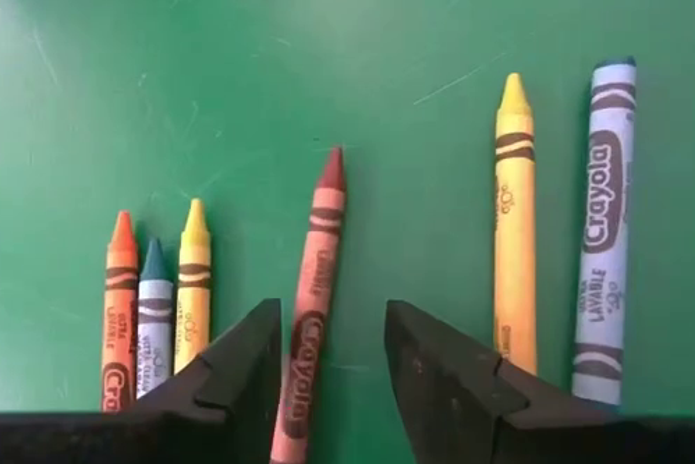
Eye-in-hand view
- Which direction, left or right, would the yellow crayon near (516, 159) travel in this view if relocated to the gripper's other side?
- left
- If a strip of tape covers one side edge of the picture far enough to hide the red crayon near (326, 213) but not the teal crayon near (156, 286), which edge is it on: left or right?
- right
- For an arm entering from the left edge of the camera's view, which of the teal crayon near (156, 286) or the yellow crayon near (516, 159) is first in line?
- the teal crayon
